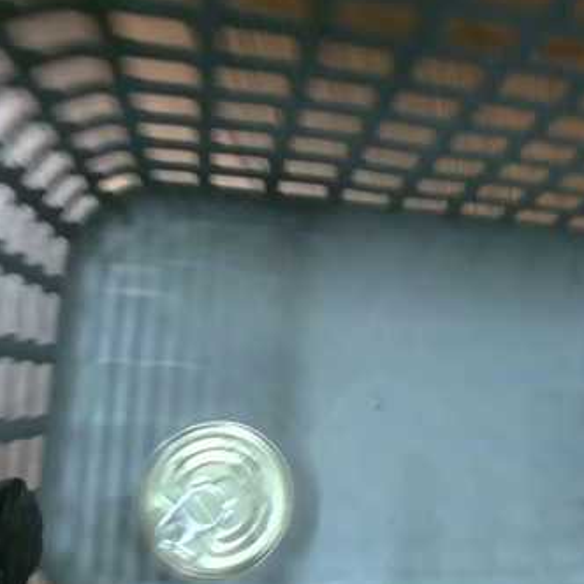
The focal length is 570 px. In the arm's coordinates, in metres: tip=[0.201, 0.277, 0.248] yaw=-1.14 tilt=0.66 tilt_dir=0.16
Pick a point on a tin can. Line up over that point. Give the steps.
Tin can: at (215, 489)
Where the gripper would land: (235, 439)
Error right in the image ≈ -0.010 m
Error up in the image ≈ -0.027 m
Image right, in the arm's axes = (cos(yaw), sin(yaw)) = (cos(-1.14), sin(-1.14)) = (0.418, -0.909)
Image up, in the arm's axes = (-sin(yaw), cos(yaw)) = (0.909, 0.418)
Move = error right × image right + error up × image up = -0.010 × (0.418, -0.909) + (-0.027) × (0.909, 0.418) = (-0.029, -0.002) m
Target = tip + move = (0.201, 0.277) + (-0.029, -0.002) = (0.172, 0.275) m
Length of the move = √((-0.029)² + (-0.002)²) = 0.029 m
Lined up already (within 0.02 m)? 0.029 ≥ 0.02, so no
